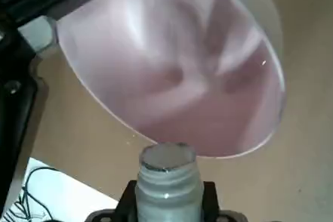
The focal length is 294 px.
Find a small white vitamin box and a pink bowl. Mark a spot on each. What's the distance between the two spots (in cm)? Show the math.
Small white vitamin box: at (167, 210), depth ≈ 12.4 cm
Pink bowl: at (171, 66), depth ≈ 21.5 cm
Gap in the image plane ≈ 7.2 cm
Depth gap = 21.5 - 12.4 = 9.1 cm
Total distance = √(gap in the image plane² + depth gap²) = √(7.2² + 9.1²) = 11.6 cm
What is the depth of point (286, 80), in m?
0.374
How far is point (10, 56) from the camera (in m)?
0.126
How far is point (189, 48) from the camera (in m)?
0.208
